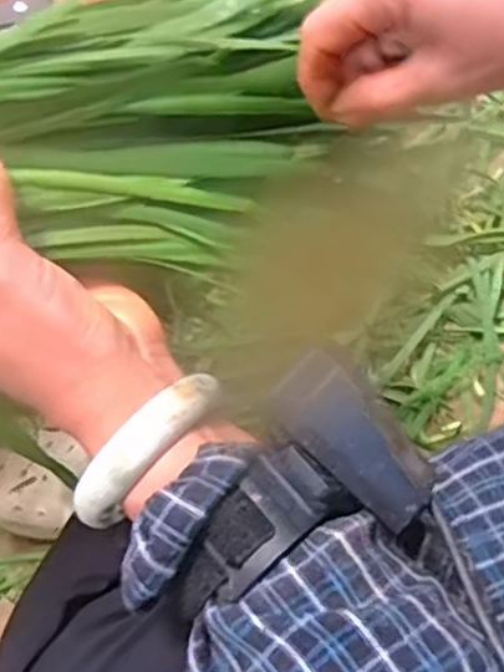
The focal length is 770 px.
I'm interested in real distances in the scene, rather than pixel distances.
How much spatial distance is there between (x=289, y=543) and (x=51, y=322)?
11.4 centimetres

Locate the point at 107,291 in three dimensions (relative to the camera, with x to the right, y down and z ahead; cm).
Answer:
(-5.8, -1.9, 32.4)

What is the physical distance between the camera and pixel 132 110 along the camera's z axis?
32.5cm

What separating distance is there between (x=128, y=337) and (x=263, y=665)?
0.126m

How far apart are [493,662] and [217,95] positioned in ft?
0.815

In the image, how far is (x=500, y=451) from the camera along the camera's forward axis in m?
0.355

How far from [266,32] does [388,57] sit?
6.7 cm

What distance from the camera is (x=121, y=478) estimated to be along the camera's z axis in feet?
0.917

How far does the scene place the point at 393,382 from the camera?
0.751 meters

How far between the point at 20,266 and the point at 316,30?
147mm

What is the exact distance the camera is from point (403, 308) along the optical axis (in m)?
0.766

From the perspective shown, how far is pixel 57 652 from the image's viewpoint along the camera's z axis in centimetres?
32.2

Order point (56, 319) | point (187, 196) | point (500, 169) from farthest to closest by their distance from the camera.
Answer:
point (500, 169) → point (187, 196) → point (56, 319)

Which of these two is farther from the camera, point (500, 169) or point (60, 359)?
point (500, 169)

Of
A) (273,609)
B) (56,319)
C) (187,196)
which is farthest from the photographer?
(187,196)

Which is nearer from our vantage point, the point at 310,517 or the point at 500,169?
the point at 310,517

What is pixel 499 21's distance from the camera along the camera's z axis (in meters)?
0.277

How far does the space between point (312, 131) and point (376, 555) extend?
20.3 cm

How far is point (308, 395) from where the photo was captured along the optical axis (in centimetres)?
27.5

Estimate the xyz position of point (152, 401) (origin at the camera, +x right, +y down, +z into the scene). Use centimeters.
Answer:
(-3.5, 2.3, 28.9)

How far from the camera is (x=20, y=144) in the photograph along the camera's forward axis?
1.016 feet

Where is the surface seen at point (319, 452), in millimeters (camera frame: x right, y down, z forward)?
(24, 41, 277)

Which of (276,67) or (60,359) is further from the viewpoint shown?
(276,67)
